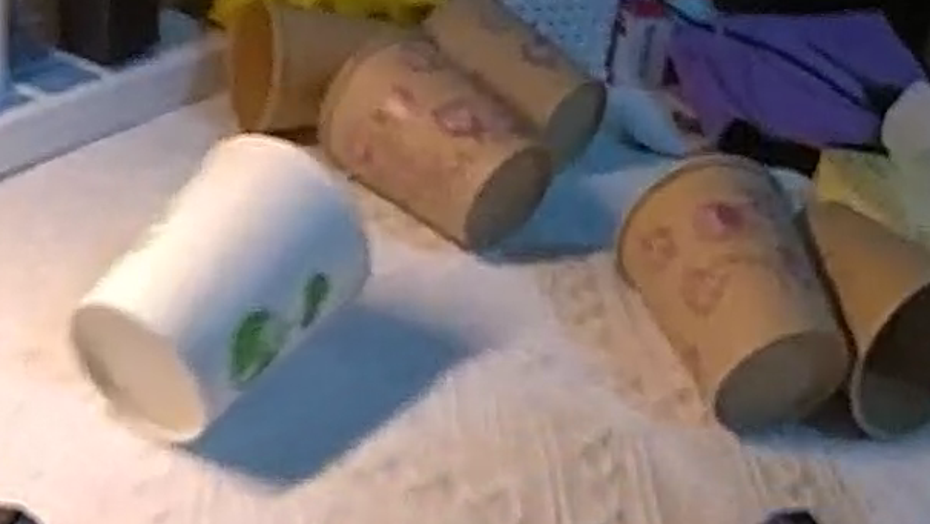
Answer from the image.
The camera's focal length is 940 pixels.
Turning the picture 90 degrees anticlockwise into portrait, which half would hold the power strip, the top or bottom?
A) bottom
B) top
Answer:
A
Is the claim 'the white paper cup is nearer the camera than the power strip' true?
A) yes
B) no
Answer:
A
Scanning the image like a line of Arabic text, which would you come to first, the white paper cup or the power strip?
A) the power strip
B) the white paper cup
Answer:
B
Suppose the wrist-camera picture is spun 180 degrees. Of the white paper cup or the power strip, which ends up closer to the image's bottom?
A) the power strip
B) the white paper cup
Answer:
A
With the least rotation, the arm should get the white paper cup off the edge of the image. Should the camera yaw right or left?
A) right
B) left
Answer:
A
